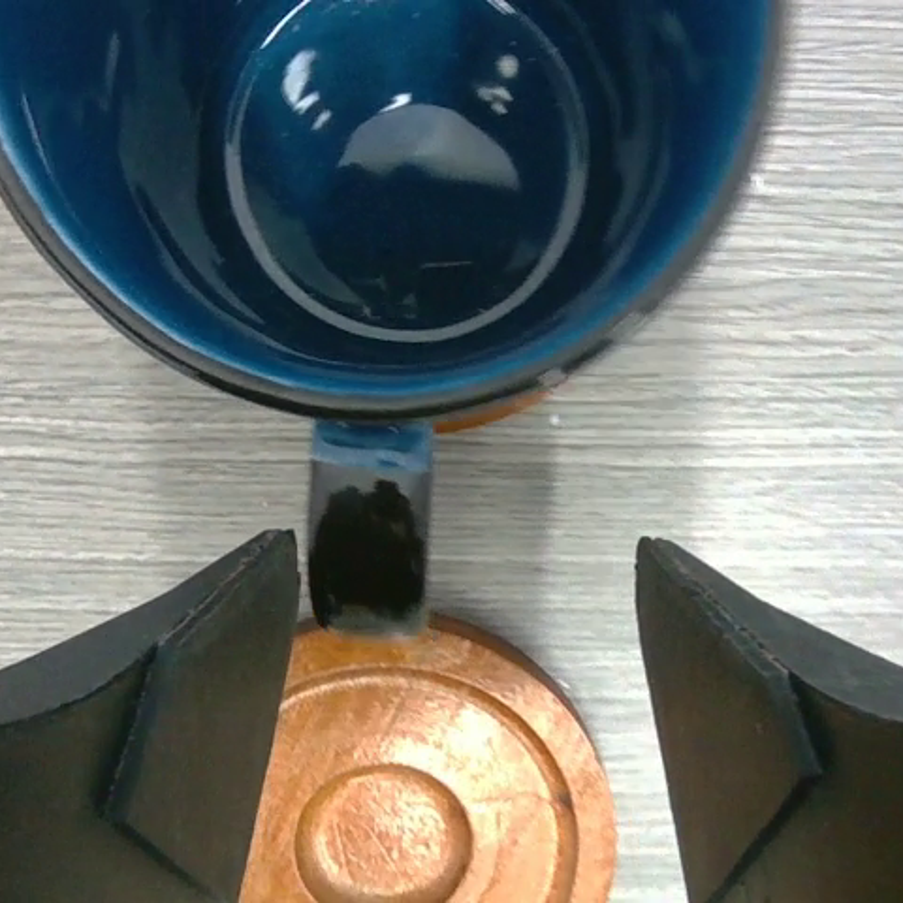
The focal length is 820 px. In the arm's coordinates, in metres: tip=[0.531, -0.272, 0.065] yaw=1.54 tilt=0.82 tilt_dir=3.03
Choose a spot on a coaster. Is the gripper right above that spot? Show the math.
Coaster: pixel (435, 794)
Where the gripper would land: (452, 525)
Error right in the picture: about -0.004 m
Error up in the picture: about -0.062 m
Picture right, in the arm's axes = (cos(yaw), sin(yaw)) = (cos(1.54), sin(1.54)) = (0.031, 1.000)
Picture up, in the arm's axes = (-sin(yaw), cos(yaw)) = (-1.000, 0.031)
Move = error right * picture right + error up * picture up = -0.004 * (0.031, 1.000) + (-0.062) * (-1.000, 0.031) = (0.062, -0.006) m
Target = tip + move = (0.531, -0.272) + (0.062, -0.006) = (0.593, -0.278) m
Length of the move = sqrt(0.062^2 + (-0.006)^2) = 0.062 m
Lined up (within 0.02 m)? 0.062 >= 0.02, so no
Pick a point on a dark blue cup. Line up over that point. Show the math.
Dark blue cup: pixel (375, 198)
Where the gripper would land: (452, 525)
Error right in the picture: about -0.017 m
Error up in the picture: about 0.070 m
Picture right, in the arm's axes = (cos(yaw), sin(yaw)) = (cos(1.54), sin(1.54)) = (0.031, 1.000)
Picture up, in the arm's axes = (-sin(yaw), cos(yaw)) = (-1.000, 0.031)
Move = error right * picture right + error up * picture up = -0.017 * (0.031, 1.000) + 0.070 * (-1.000, 0.031) = (-0.071, -0.015) m
Target = tip + move = (0.531, -0.272) + (-0.071, -0.015) = (0.460, -0.287) m
Length of the move = sqrt((-0.071)^2 + (-0.015)^2) = 0.073 m
Lined up before the move (within 0.02 m)? 0.073 >= 0.02, so no
